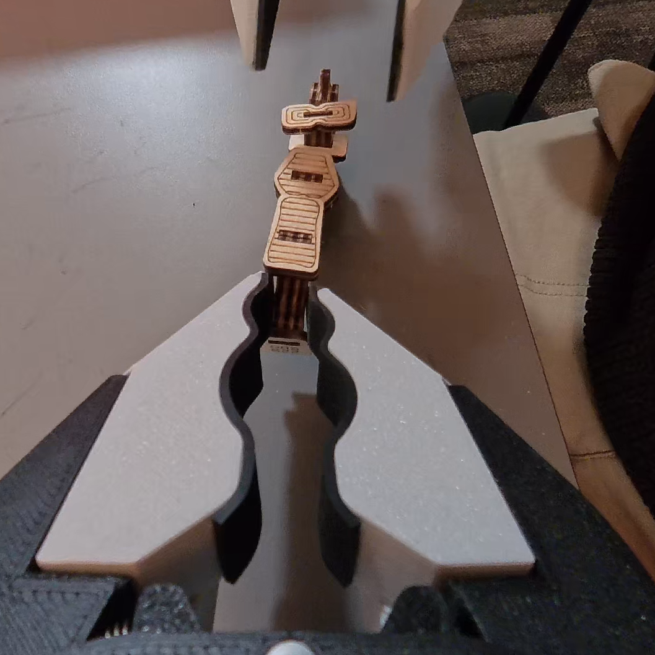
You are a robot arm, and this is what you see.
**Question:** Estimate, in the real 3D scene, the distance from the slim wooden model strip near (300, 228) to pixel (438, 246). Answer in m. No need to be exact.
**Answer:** 0.07

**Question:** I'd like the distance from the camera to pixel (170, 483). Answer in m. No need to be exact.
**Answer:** 0.07

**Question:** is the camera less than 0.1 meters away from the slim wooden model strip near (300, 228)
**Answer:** no

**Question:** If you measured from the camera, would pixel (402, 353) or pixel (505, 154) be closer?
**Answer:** pixel (402, 353)

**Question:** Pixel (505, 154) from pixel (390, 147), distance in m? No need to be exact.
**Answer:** 0.14

